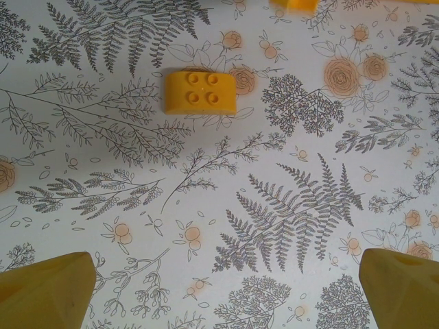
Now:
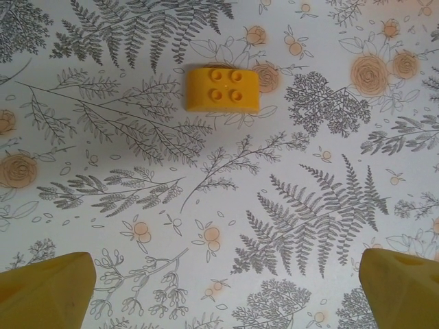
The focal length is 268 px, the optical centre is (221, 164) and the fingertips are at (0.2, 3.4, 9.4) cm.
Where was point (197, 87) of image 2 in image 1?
[175, 90]
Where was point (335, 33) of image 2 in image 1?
[308, 38]
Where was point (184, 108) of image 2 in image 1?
[162, 111]
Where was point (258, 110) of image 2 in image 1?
[236, 111]
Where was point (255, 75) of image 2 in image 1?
[231, 78]
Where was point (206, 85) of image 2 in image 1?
[183, 88]
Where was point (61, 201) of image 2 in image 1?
[40, 205]
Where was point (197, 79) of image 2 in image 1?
[175, 83]
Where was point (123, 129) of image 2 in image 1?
[102, 132]
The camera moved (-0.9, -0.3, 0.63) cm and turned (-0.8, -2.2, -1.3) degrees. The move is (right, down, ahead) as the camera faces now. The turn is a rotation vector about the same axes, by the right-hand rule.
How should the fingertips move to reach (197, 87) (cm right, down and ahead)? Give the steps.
In image 1: (175, 90)
Lens distortion: small
With the camera's turn undone = (175, 90) rotated by (0.8, 2.2, 1.3) degrees = (187, 85)
Parallax in x = 187 − 197 = -10 px
Pixels from centre = 187 − 221 = -34 px
Depth = (focal length × move right − pixels from centre × move ahead) / parallax = (268 × (-0.9) − (-34) × 0.63) / (-10) = (-241.2 − (-21.42)) / (-10) = -219.78 / (-10) = 22.0 cm
Right of the camera = (x − centre x) × depth / focal length = (197 − 221) × 22.0 / 268 = -2.0 cm
Down from the camera = (y − centre y) × depth / focal length = (87 − 164) × 22.0 / 268 = -6.3 cm
Offset = (right, down, depth) − fingertips = (-2.0, -6.3, 22.0) − (0.2, 3.4, 9.4) = (-2.2, -9.7, 12.6) cm
Would the fingertips close on that exact spot? no
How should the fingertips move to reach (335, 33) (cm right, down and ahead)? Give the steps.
In image 1: (308, 38)
Lens distortion: small
With the camera's turn undone = (308, 38) rotated by (0.8, 2.2, 1.3) degrees = (323, 34)
Parallax in x = 323 − 335 = -12 px
Pixels from centre = 323 − 221 = 102 px
Depth = (focal length × move right − pixels from centre × move ahead) / parallax = (268 × (-0.9) − 102 × 0.63) / (-12) = (-241.2 − 64.26) / (-12) = -305.46 / (-12) = 25.5 cm
Right of the camera ≈ 10.9 cm
Down from the camera ≈ -12.6 cm
Offset = (right, down, depth) − fingertips = (10.9, -12.6, 25.5) − (0.2, 3.4, 9.4) = (10.7, -16.0, 16.1) cm
Would the fingertips close on that exact spot? no
